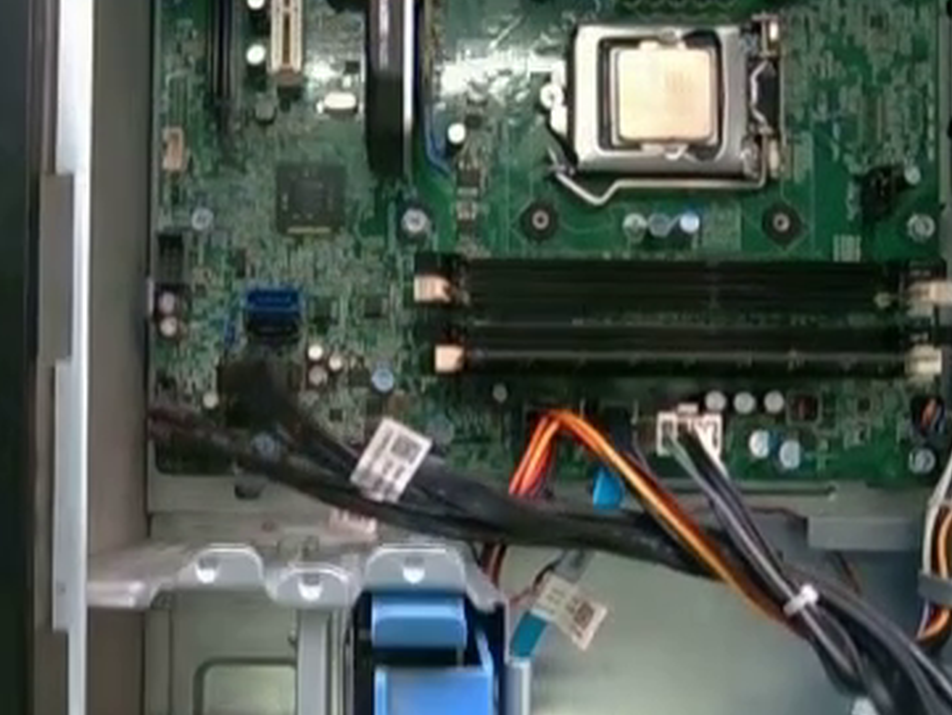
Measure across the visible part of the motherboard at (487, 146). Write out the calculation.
Real size ≈ 24.4 cm
Edges: (159, 146), (940, 146)
Apparent size = 940 − 159 = 781 px
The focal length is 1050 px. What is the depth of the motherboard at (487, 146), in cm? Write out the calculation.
Depth = focal length × real size ÷ apparent size = 1050 × 24.4 ÷ 781 = 32.8 cm
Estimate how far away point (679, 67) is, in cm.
32.1
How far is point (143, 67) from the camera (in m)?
0.321
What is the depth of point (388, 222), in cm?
32.5
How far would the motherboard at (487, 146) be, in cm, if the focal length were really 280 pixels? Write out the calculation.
Depth = focal length × real size ÷ apparent size = 280 × 24.4 ÷ 781 = 8.7 cm
